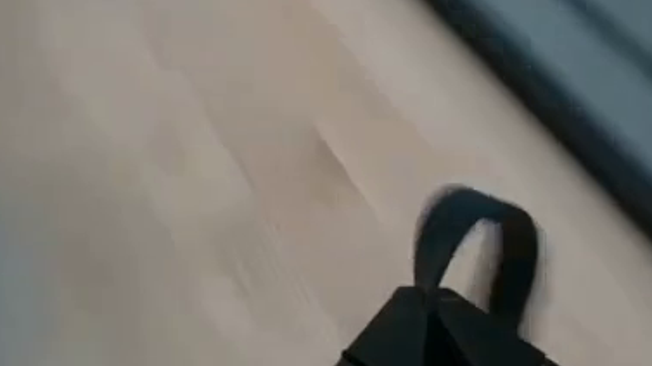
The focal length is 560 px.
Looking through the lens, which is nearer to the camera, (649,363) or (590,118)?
(649,363)

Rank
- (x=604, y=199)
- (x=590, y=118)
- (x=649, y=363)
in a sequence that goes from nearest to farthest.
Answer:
(x=649, y=363), (x=604, y=199), (x=590, y=118)

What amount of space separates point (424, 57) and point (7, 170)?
0.790 ft

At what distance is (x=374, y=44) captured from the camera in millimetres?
355

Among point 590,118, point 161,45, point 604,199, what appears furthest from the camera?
point 161,45

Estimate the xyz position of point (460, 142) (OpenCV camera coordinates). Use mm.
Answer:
(76, -23, 310)

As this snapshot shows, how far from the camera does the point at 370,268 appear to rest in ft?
0.874

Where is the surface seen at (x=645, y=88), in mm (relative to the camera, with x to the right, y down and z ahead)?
(711, -210, 1199)

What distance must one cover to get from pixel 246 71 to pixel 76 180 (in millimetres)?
112

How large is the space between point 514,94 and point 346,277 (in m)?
0.157

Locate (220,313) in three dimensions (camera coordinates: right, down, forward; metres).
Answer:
(-0.047, 0.059, 0.255)

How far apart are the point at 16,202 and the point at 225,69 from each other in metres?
0.133

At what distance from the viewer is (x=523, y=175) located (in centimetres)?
29.8

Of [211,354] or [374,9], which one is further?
[374,9]

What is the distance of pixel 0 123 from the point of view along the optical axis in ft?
1.042

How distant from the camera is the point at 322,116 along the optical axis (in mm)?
321

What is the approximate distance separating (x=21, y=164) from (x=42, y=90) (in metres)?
0.052

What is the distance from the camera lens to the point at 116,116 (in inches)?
12.65

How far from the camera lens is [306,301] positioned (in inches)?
10.14

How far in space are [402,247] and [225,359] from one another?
9.7cm

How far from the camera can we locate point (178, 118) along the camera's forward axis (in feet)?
1.052

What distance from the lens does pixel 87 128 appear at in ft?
1.038

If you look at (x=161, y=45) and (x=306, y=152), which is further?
(x=161, y=45)
